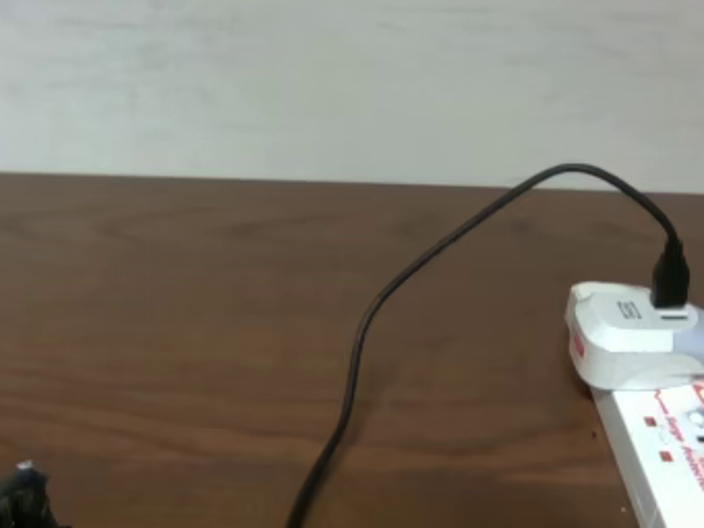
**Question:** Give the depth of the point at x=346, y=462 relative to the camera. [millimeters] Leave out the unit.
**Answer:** 325

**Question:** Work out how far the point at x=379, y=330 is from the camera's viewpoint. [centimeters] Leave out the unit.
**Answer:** 42.1

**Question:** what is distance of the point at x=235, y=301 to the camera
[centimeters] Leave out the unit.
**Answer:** 45.2

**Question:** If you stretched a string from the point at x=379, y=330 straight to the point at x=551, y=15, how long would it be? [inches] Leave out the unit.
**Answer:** 12.0

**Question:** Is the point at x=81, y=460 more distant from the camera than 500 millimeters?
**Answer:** No

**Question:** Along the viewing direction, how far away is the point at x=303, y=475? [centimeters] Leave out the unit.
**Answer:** 31.8

